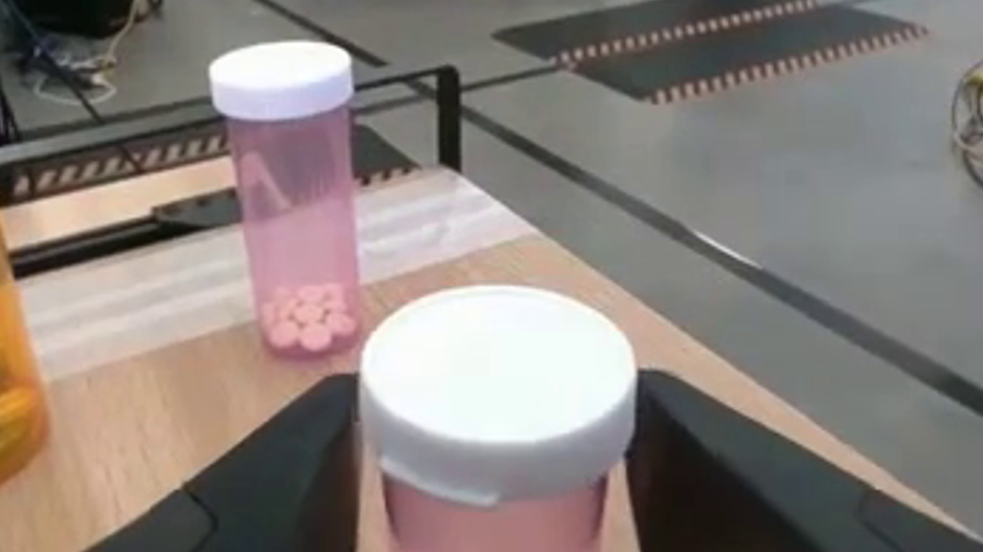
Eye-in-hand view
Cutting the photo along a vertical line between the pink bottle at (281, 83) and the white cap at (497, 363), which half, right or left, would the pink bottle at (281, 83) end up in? left
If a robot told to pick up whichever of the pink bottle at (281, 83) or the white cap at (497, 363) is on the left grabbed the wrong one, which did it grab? the white cap
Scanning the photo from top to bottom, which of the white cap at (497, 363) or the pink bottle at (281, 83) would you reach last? the white cap
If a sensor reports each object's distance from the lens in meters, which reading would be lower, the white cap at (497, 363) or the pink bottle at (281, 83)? the white cap
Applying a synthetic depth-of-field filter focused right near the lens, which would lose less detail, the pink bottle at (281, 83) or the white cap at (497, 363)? the white cap
